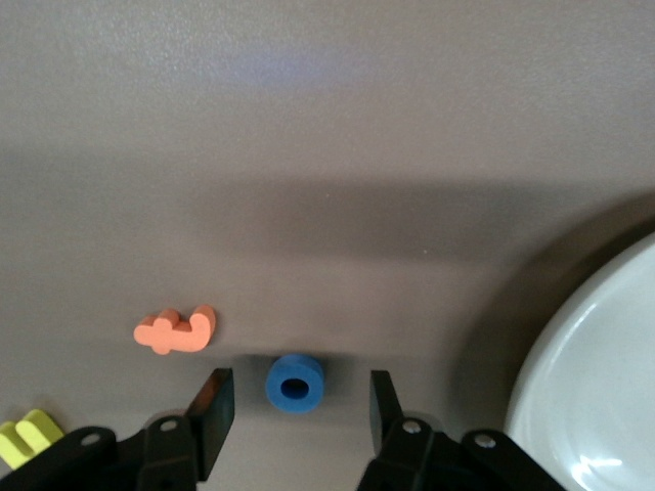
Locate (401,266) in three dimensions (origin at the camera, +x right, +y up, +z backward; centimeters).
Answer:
(2.8, -0.8, -15.6)

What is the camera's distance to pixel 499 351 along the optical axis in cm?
16.7

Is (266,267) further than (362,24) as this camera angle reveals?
Yes

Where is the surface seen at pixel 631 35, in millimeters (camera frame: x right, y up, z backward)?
(102, 72, -134)

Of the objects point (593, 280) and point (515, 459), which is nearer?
point (515, 459)

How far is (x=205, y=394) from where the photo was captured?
0.135 m

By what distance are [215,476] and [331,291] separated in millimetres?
109

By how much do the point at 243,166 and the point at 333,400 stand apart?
107mm

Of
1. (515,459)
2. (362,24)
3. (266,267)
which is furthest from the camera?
(266,267)

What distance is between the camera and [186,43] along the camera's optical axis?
0.437 ft

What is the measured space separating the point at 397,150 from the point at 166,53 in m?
0.087

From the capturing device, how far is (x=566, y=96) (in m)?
0.139

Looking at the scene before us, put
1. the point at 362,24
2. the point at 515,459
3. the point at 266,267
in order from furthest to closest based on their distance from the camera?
the point at 266,267
the point at 362,24
the point at 515,459

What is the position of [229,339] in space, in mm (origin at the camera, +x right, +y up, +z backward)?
(-42, -38, -165)

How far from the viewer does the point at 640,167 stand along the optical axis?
0.146m

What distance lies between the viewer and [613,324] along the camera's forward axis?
6.29 inches

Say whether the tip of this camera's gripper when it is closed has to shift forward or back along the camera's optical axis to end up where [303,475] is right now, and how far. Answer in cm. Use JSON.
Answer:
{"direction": "forward", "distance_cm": 2.2}

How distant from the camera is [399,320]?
6.41 inches

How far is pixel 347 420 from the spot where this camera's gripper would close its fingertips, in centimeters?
2.9

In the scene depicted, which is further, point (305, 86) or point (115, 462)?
point (305, 86)

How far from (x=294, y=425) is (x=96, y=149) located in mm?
139

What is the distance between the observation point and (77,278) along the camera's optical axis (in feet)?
0.513

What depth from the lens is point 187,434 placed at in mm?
111

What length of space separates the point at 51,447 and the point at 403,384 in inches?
4.94

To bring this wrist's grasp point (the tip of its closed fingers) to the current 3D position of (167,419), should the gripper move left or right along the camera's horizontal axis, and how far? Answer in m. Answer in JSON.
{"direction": "left", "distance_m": 0.038}

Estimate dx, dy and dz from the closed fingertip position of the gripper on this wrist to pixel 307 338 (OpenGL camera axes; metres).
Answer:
(0.001, 0.022, -0.001)

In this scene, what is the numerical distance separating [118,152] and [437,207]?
11.9 cm
